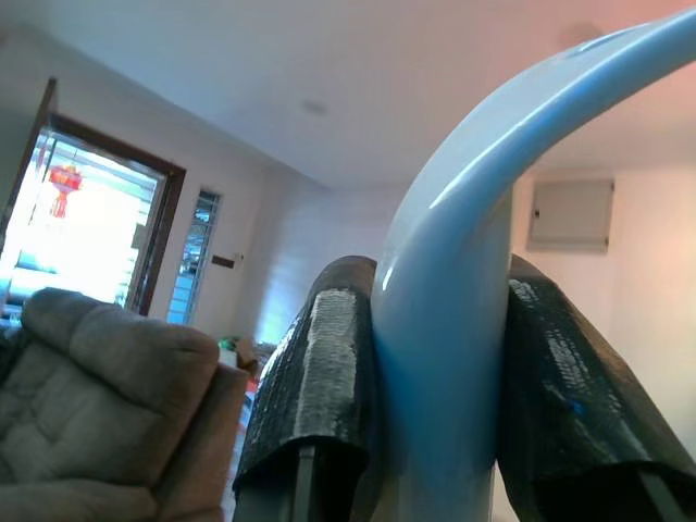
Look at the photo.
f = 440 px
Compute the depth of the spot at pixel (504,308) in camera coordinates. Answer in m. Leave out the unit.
0.065
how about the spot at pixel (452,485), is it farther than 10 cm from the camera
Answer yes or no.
No.
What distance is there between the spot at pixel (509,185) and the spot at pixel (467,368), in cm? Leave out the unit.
2.7
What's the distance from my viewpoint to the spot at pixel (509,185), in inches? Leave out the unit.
2.4
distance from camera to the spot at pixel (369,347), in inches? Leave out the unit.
2.5
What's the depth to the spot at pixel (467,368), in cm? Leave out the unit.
6.4
